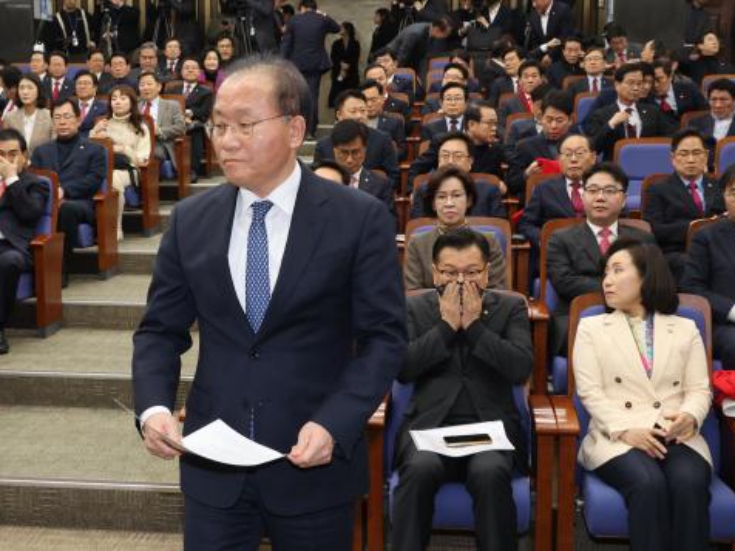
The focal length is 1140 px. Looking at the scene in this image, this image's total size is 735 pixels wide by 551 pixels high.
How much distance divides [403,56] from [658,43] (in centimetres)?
241

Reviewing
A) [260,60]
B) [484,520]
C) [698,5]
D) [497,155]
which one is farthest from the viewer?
[698,5]

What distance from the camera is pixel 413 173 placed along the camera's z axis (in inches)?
218

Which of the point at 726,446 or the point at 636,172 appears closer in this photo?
the point at 726,446

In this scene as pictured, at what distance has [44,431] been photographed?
377cm

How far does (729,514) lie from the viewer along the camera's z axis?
8.96 feet

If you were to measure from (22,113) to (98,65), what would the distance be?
2.65 m

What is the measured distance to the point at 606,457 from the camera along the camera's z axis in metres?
2.80

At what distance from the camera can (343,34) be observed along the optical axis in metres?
10.6

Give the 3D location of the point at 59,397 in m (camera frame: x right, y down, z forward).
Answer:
(-1.10, 0.44, 4.04)

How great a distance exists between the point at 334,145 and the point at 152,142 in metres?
1.75

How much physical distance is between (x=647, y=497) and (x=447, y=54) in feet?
23.9

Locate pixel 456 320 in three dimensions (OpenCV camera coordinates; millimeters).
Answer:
(227, 115, 2918)

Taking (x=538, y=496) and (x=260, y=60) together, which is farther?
(x=538, y=496)

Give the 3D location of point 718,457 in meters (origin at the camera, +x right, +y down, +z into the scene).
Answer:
(0.91, 0.47, 2.97)

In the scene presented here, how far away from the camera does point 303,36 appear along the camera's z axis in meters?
8.82

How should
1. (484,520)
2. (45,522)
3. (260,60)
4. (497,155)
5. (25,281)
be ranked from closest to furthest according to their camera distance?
(260,60), (484,520), (45,522), (25,281), (497,155)

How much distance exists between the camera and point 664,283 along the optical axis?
298 centimetres

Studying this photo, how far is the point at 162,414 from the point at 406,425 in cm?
138

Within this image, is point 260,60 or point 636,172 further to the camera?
point 636,172

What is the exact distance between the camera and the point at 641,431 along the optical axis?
2.80 m

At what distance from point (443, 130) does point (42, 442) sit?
134 inches

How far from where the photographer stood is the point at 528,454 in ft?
9.82
